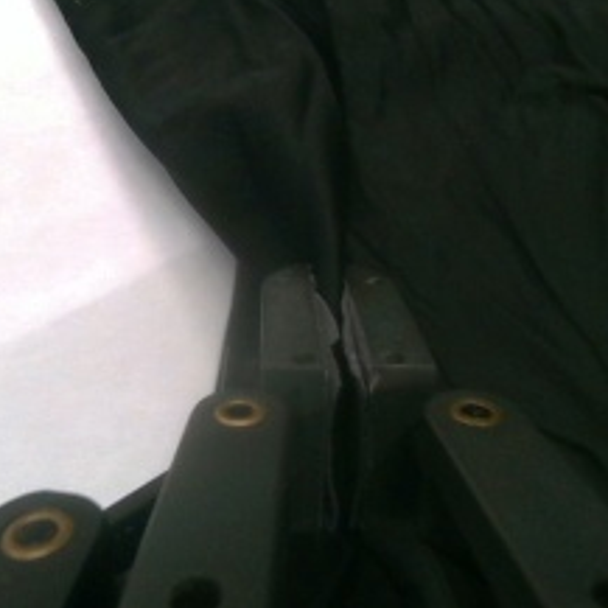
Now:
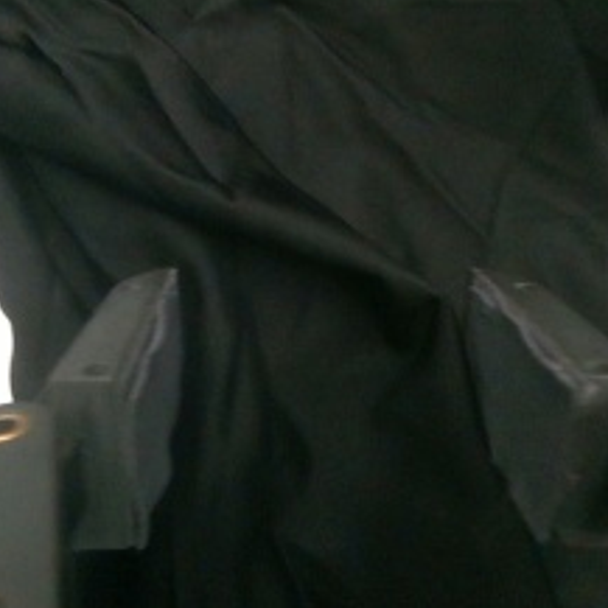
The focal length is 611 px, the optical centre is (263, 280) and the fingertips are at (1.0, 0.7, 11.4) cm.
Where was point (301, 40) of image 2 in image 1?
out of view
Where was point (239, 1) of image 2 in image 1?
[559, 86]
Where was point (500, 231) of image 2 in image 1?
out of view
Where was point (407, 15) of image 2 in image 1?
out of view
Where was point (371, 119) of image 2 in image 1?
out of view
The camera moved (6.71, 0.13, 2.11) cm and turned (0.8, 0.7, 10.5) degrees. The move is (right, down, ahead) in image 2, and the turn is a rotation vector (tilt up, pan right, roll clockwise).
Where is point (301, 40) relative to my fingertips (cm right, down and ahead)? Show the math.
In image 1: out of view, so can't triangulate
Estimated depth ≈ 13.2 cm
Right of the camera = (x - centre x) · depth / focal length = (301 - 263) · 13.2 / 611 = 0.8 cm
Down from the camera = (y - centre y) · depth / focal length = (40 - 280) · 13.2 / 611 = -5.2 cm
From the fingertips = (right, down, depth) - fingertips = (0.8, -5.2, 13.2) - (1.0, 0.7, 11.4) = (-0.2, -5.9, 1.8) cm
Would the fingertips close on that exact spot? no
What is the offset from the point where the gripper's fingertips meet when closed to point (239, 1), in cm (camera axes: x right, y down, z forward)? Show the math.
In image 1: (559, 86)
Lens distortion: small
With the camera's turn undone = (559, 86) rotated by (-0.8, -0.7, -10.5) degrees = (509, 47)
Parallax in x = 509 - 239 = 270 px
Pixels from centre = 509 - 263 = 246 px
Depth = (focal length · move right - pixels from centre · move ahead) / parallax = (611 · 6.71 - 246 · 2.11) / 270 = (4099.81 - 519.06) / 270 = 3580.75 / 270 = 13.3 cm
Right of the camera = (x - centre x) · depth / focal length = (239 - 263) · 13.3 / 611 = -0.5 cm
Down from the camera = (y - centre y) · depth / focal length = (1 - 280) · 13.3 / 611 = -6.1 cm
From the fingertips = (right, down, depth) - fingertips = (-0.5, -6.1, 13.3) - (1.0, 0.7, 11.4) = (-1.5, -6.8, 1.9) cm
Would the fingertips close on that exact spot? no
